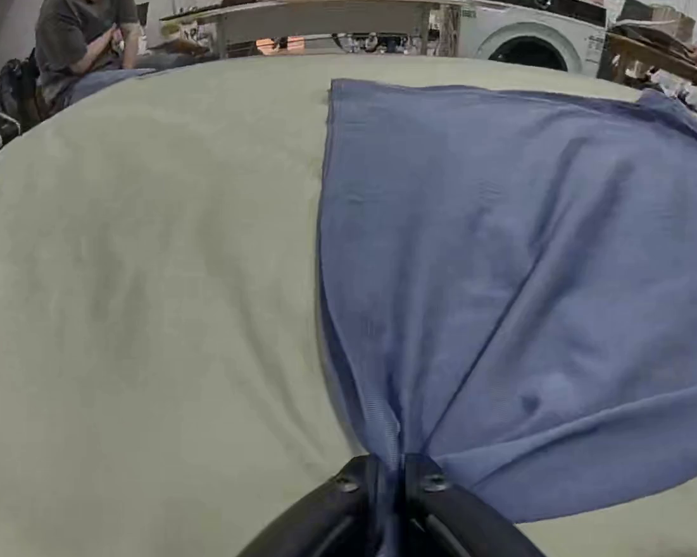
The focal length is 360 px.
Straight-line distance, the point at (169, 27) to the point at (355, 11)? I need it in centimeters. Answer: About 59.2 cm.
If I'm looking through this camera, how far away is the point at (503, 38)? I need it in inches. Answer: About 41.9 in.
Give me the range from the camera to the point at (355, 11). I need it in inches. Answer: About 37.4 in.
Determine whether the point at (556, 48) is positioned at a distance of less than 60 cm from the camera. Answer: Nope.
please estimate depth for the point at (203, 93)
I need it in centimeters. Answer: About 47.6 cm.
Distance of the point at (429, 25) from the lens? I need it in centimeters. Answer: About 104.9 cm.
